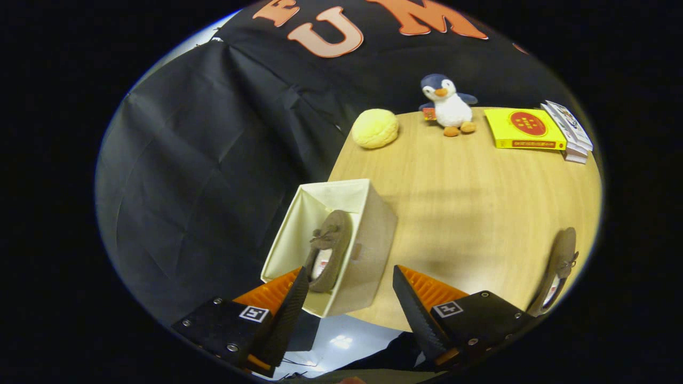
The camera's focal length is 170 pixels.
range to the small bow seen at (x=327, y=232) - 0.400 m
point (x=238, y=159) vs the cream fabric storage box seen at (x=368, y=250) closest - the cream fabric storage box seen at (x=368, y=250)
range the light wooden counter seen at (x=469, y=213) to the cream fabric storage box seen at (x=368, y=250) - 0.244 m
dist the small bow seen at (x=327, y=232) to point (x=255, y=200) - 0.535 m
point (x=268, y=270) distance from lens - 0.331 m
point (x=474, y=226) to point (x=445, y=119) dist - 0.359 m
